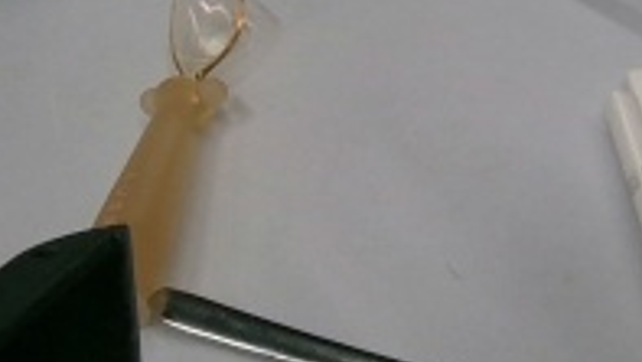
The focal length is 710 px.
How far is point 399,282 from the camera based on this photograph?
164 mm

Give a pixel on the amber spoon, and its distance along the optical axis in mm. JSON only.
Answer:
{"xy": [177, 105], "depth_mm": 211}

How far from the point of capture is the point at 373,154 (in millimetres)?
194

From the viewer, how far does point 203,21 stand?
251mm

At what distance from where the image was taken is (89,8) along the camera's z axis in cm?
28.1

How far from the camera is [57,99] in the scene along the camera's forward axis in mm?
245

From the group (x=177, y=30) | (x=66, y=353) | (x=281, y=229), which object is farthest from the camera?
(x=177, y=30)

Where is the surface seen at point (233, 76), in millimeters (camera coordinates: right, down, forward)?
(-27, -33, 232)

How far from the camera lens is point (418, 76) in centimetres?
21.1

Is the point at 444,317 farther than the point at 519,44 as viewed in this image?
No

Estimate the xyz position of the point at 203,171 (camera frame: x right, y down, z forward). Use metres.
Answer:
(-0.032, -0.003, 0.206)

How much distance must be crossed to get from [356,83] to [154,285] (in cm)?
8.4

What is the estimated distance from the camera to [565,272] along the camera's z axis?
15.5 cm

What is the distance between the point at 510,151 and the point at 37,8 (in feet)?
0.655

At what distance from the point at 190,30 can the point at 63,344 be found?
0.186 m

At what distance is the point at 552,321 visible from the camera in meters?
0.148

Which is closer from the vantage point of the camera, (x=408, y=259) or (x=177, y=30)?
(x=408, y=259)

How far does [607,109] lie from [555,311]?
62mm
